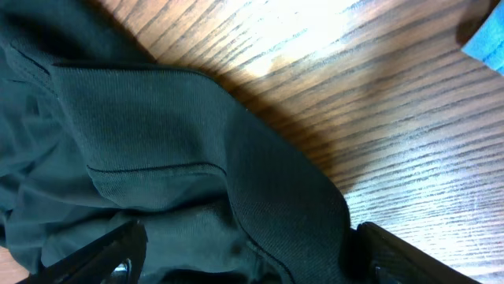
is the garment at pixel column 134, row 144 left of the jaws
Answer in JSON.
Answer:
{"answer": true}
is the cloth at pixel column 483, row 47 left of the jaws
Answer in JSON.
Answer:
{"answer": false}
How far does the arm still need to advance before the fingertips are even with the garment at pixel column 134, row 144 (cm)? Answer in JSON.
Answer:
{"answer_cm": 6.0}
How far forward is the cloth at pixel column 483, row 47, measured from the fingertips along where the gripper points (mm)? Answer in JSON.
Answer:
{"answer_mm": 33}
